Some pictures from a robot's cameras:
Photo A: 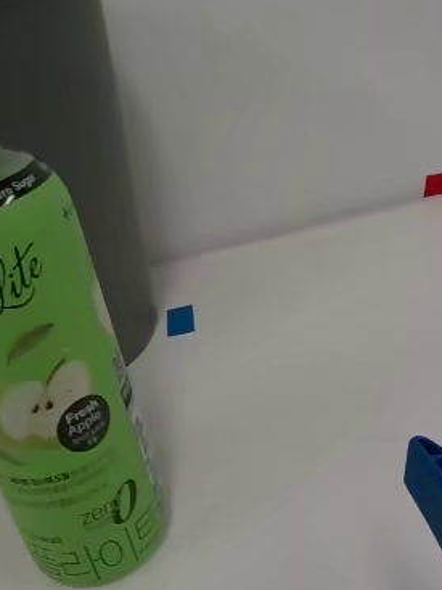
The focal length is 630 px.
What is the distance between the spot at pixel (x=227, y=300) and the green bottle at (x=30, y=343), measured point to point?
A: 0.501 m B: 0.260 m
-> B
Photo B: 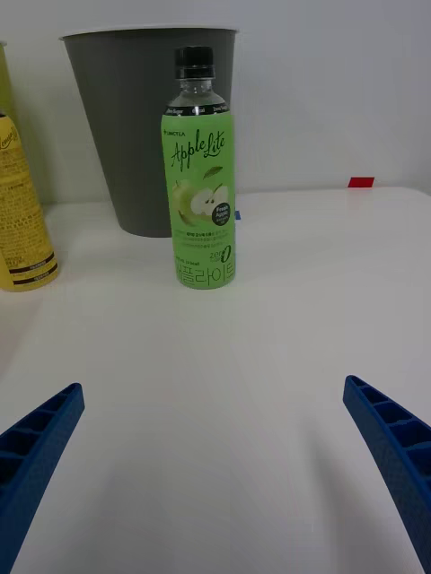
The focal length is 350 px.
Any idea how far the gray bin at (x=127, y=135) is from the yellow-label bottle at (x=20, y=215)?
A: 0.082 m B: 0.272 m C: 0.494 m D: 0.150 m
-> D
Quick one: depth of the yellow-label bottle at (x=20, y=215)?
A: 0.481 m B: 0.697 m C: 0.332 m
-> C
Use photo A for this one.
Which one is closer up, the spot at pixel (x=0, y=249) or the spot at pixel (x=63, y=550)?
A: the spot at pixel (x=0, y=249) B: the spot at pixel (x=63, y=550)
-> A
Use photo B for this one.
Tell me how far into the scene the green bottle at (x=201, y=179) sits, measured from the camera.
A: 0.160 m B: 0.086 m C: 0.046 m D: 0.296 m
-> D
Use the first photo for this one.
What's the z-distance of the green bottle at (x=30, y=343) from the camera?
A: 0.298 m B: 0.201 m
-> B
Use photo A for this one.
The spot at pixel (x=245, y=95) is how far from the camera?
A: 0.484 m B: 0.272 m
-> A
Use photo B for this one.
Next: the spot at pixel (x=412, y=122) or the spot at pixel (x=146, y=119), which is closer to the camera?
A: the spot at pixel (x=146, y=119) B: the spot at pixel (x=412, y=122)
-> A
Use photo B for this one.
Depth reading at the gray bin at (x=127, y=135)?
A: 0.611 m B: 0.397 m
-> B
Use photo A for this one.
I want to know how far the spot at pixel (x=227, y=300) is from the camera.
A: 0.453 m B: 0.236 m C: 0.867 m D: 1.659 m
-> A
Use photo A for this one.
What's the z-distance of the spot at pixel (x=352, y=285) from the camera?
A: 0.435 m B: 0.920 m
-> A
